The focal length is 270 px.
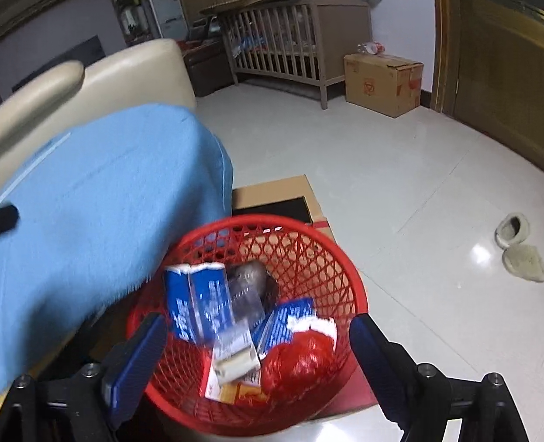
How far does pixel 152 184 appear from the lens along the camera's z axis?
1.073ft

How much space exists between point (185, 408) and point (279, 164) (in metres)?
1.306

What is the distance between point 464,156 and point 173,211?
1661mm

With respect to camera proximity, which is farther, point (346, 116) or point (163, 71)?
point (346, 116)

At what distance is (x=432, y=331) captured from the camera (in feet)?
2.247

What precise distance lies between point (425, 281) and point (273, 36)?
6.376ft

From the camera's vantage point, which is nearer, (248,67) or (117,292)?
(117,292)

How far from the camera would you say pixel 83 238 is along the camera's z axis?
0.277 metres

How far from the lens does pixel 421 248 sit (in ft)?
2.982

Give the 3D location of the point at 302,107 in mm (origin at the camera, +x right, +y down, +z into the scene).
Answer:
(240, -866, 1905)

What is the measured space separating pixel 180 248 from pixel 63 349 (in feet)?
0.590

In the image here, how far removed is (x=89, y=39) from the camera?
285.3 centimetres

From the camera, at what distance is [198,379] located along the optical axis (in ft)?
0.869

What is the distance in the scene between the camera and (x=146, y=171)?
357 millimetres

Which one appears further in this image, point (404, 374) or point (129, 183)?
point (129, 183)

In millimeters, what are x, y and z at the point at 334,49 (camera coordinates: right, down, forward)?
(448, -1207, 1571)

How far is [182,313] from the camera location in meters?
0.283

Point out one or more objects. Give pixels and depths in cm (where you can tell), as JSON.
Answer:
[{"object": "flat cardboard box", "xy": [287, 195], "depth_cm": 53.5}, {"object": "crumpled red wrapper", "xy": [295, 361], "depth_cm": 21.4}, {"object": "greyish clear bag", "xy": [252, 282]}, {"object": "red mesh basket", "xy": [321, 265]}]
